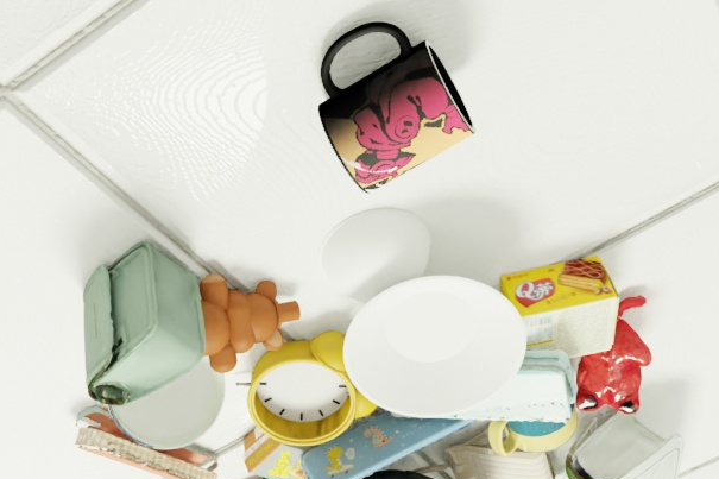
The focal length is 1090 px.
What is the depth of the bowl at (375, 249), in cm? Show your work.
Opposite edges: (321, 254), (429, 254)
Real span: about 10.2 cm
Span in pixels = 429 - 321 = 108 px
Depth = focal length * real span / span in pixels = 1090 * 10.2 / 108 = 102.9 cm
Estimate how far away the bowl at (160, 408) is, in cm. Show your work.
Opposite edges: (118, 427), (223, 375)
Real span: about 11.6 cm
Span in pixels = sqrt((223 - 118)^2 + (427 - 375)^2) = 117 px
Depth = focal length * real span / span in pixels = 1090 * 11.6 / 117 = 108.1 cm
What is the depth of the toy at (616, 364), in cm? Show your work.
Opposite edges: (631, 296), (625, 414)
Real span: about 12.9 cm
Span in pixels = sqrt((631 - 625)^2 + (414 - 296)^2) = 118 px
Depth = focal length * real span / span in pixels = 1090 * 12.9 / 118 = 119.2 cm
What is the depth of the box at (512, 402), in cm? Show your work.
Opposite edges: (437, 415), (567, 420)
Real span: about 13.4 cm
Span in pixels = sqrt((567 - 437)^2 + (420 - 415)^2) = 130 px
Depth = focal length * real span / span in pixels = 1090 * 13.4 / 130 = 112.4 cm
